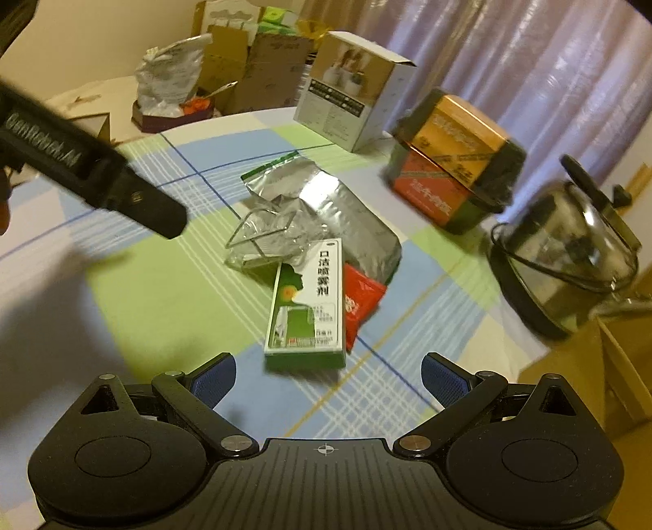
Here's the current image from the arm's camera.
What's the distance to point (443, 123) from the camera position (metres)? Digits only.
0.341
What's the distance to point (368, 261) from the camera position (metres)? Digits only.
0.300
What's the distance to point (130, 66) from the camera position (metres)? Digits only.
1.005
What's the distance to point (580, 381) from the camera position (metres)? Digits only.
0.186
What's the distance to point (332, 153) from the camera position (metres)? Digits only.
0.463
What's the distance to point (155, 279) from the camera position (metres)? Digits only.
0.233
